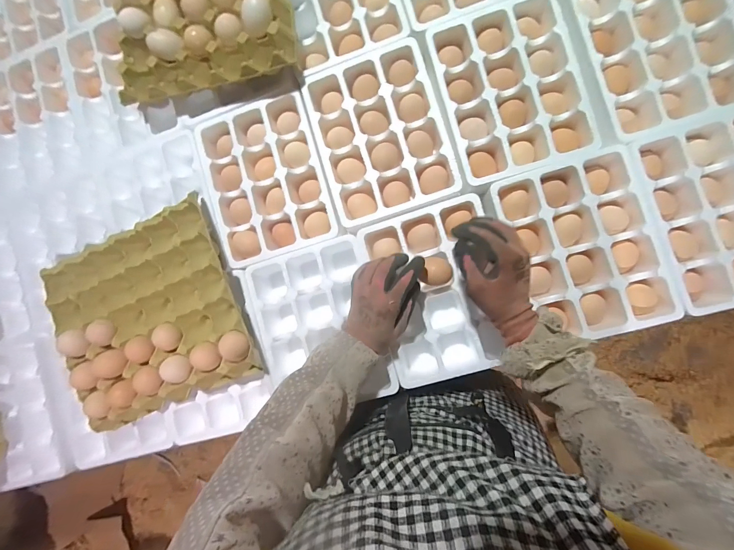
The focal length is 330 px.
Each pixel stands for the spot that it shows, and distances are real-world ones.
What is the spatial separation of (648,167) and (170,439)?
0.838 metres

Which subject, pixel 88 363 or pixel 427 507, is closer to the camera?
pixel 427 507

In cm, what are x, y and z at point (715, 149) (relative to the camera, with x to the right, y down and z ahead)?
(48.3, -17.4, 46.1)

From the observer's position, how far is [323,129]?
51.6cm

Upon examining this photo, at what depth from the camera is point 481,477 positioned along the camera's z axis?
0.835ft

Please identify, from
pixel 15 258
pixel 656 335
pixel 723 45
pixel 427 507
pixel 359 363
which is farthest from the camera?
pixel 656 335

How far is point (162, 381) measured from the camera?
48.9cm

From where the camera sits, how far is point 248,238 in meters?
0.533

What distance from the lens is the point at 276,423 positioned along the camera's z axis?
340 millimetres

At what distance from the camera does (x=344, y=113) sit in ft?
1.671

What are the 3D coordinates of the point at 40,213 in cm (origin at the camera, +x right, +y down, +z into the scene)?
(-55.9, -10.5, 56.8)

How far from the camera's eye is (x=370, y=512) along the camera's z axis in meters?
0.228

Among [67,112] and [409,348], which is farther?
[67,112]

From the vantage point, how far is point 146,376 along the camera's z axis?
0.483 metres

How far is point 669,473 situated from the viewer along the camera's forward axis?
28.1 cm

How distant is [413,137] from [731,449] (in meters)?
1.811

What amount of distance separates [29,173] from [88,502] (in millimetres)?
1572

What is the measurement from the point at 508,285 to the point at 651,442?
0.588 ft

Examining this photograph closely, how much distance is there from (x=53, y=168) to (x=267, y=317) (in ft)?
1.531

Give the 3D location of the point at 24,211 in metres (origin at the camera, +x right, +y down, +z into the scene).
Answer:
(-0.590, -0.109, 0.573)

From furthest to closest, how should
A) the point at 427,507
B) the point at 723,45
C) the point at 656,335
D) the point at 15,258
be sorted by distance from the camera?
the point at 656,335, the point at 15,258, the point at 723,45, the point at 427,507

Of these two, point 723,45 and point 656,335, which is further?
point 656,335

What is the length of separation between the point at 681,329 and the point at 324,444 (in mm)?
1554
